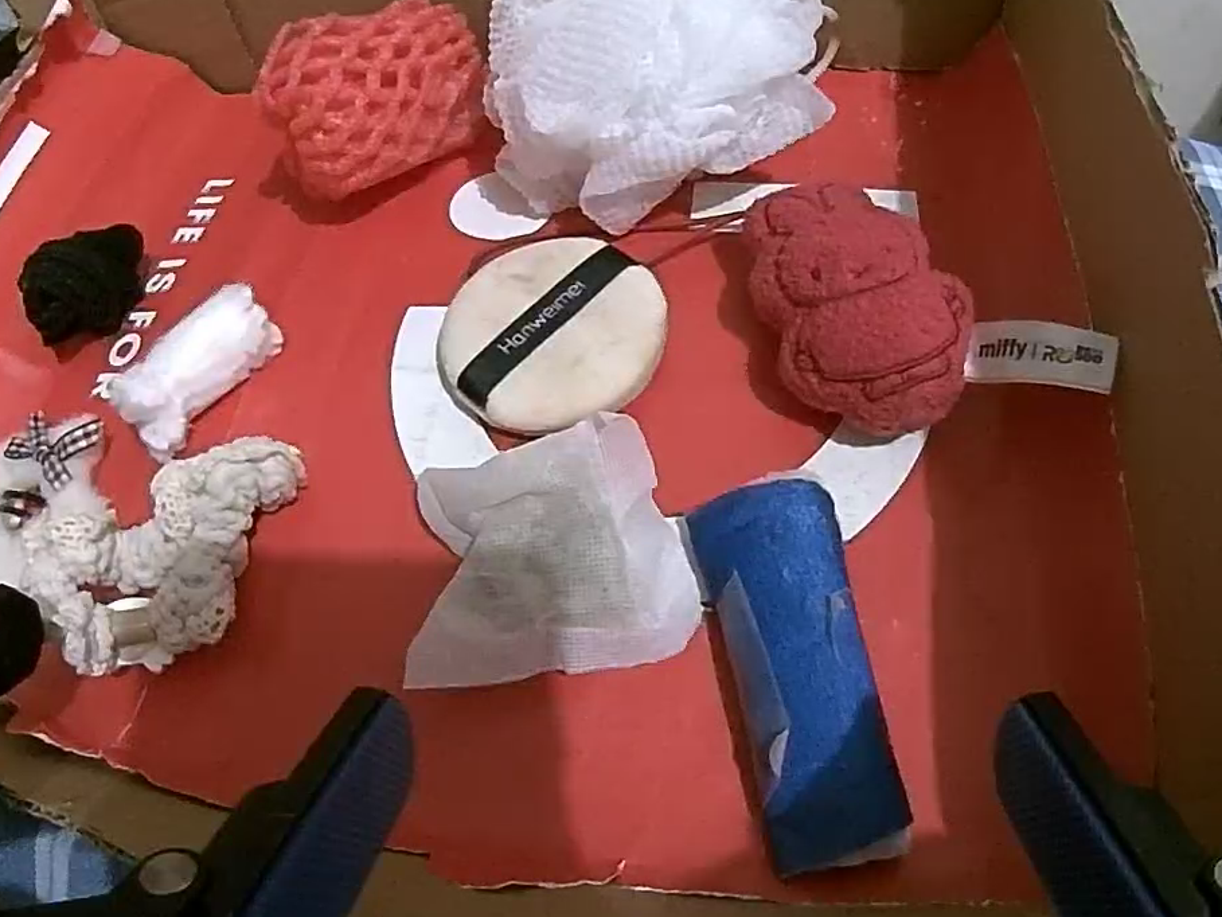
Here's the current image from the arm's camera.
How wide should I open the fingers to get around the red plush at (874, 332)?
I'd put it at 4.0 centimeters.

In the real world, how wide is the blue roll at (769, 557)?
It measures about 2.5 centimeters.

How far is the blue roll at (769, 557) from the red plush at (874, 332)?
It comes to 5.2 centimeters.

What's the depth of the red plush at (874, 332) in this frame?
I'd say 16.9 centimeters.

